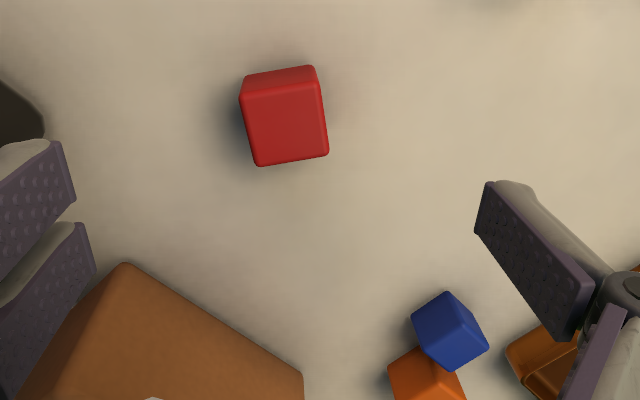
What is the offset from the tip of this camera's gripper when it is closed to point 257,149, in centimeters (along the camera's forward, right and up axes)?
(5.2, -1.7, 2.4)

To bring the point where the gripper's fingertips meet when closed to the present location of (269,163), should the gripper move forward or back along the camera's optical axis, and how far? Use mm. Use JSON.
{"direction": "forward", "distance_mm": 56}

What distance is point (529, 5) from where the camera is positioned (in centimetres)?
19.7

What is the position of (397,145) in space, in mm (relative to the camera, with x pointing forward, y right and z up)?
(226, 41, 29)

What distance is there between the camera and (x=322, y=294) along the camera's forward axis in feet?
0.897

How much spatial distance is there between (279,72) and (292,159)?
40mm

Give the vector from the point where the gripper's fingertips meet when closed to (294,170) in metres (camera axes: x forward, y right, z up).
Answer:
(0.096, -0.003, 0.018)

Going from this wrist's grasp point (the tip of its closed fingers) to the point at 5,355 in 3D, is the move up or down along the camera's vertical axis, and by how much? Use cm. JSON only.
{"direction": "down", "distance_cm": 3.1}

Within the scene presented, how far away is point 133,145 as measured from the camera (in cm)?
21.5

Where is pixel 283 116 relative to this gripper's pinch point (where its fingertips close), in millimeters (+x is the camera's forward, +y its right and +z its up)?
(46, -5, 37)

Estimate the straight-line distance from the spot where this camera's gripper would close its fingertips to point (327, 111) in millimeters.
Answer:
95

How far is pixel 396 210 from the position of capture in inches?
9.71

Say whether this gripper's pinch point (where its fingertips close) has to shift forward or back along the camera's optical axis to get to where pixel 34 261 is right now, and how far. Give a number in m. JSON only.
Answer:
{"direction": "back", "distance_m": 0.021}

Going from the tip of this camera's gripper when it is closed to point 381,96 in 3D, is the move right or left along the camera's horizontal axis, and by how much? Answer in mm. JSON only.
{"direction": "right", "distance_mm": 40}

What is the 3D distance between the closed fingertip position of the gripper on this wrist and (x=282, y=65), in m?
0.095

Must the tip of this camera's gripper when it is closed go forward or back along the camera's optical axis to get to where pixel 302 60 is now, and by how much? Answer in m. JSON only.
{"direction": "forward", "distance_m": 0.069}

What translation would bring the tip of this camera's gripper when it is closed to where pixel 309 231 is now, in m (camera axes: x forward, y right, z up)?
(0.116, 0.004, -0.016)

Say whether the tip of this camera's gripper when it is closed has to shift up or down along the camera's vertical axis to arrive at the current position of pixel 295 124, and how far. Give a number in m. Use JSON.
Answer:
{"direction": "up", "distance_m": 0.034}

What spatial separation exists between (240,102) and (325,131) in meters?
0.037

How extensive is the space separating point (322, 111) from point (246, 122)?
3.2cm
